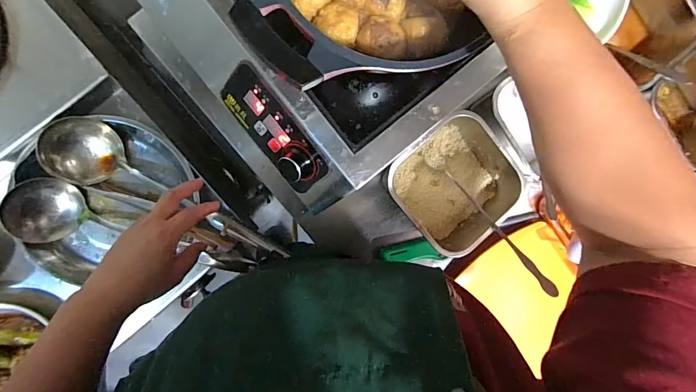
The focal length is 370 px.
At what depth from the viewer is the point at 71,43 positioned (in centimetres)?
48.4

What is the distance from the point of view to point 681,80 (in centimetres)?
49.3

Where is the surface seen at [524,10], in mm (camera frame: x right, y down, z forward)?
(124, -130, 260)

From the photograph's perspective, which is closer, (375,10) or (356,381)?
(356,381)

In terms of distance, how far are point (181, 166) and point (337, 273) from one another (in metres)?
0.352

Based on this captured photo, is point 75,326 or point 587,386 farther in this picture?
point 75,326

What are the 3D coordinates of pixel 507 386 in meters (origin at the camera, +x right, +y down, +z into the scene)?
(0.107, 0.128, 0.249)

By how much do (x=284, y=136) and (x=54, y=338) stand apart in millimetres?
292

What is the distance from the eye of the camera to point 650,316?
0.232 meters

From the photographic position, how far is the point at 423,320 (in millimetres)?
284

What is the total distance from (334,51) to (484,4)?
120 millimetres

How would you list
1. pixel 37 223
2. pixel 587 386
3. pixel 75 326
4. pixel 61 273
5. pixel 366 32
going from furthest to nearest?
pixel 61 273 → pixel 37 223 → pixel 366 32 → pixel 75 326 → pixel 587 386

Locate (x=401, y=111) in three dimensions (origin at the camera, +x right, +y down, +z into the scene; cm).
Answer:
(6.3, -10.0, 43.6)

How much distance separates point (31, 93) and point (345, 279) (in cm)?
50.8

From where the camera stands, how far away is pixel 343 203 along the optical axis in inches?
22.06

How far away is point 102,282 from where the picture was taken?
339 mm

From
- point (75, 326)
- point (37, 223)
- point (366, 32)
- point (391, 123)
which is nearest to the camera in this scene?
point (75, 326)

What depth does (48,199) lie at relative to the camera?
1.680ft

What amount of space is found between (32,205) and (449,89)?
57.2cm

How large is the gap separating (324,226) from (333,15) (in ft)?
0.965

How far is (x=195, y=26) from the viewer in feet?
1.400

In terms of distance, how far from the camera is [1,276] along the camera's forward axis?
52.8cm
